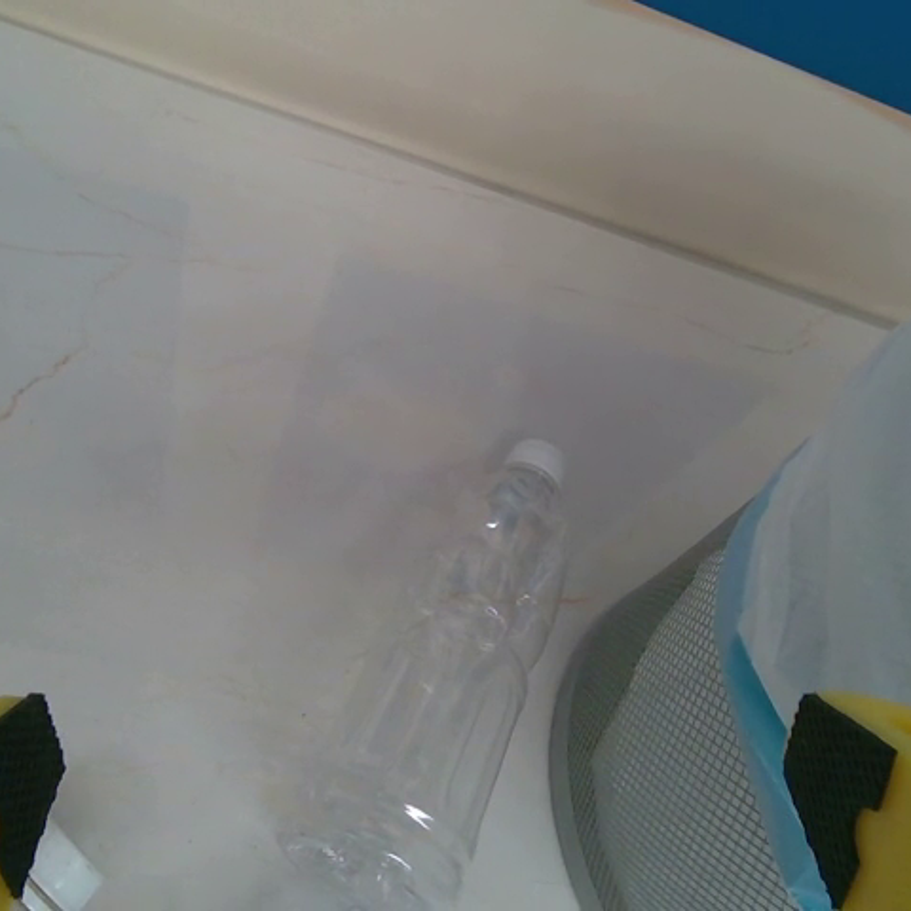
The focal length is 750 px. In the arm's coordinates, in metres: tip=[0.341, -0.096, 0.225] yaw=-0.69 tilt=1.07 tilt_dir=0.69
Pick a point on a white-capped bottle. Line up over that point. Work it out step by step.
White-capped bottle: at (443, 705)
Spot straight below the gripper: (224, 868)
Offset right in the picture ≈ 0.081 m
Offset up in the picture ≈ 0.062 m
Picture right, in the arm's axes = (cos(yaw), sin(yaw)) = (cos(-0.69), sin(-0.69)) = (0.771, -0.637)
Picture up, in the arm's axes = (-sin(yaw), cos(yaw)) = (0.637, 0.771)
Move = offset right × picture right + offset up × picture up = 0.081 × (0.771, -0.637) + 0.062 × (0.637, 0.771) = (0.102, -0.004) m
Goal = tip + move = (0.341, -0.096) + (0.102, -0.004) = (0.443, -0.100) m
Length of the move = √(0.102² + (-0.004)²) = 0.102 m
Lined up to begin with (within 0.02 m)? 0.102 ≥ 0.02, so no
